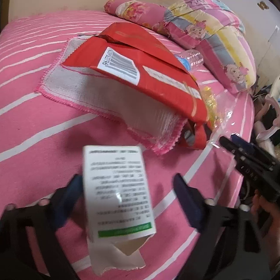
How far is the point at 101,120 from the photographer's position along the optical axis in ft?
0.504

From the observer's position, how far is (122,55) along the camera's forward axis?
0.271 ft

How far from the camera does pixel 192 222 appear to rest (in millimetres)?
73

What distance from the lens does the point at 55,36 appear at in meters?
0.233

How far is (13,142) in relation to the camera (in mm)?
96

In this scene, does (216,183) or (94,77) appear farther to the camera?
(216,183)

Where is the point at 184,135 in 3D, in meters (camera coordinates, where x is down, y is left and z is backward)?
(-0.004, -0.044, -0.124)

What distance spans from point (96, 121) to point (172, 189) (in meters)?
0.120

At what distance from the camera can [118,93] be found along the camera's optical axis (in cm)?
14.1

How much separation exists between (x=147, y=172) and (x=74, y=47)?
204 millimetres

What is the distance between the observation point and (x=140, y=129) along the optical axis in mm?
126

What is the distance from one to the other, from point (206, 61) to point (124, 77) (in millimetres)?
702

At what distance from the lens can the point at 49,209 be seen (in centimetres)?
5.8

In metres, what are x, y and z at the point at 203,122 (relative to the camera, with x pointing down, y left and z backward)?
(-0.014, -0.051, -0.097)

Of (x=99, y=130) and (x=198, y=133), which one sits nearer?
(x=198, y=133)

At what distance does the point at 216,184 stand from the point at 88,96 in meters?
0.230

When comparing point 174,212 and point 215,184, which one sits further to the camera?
point 215,184
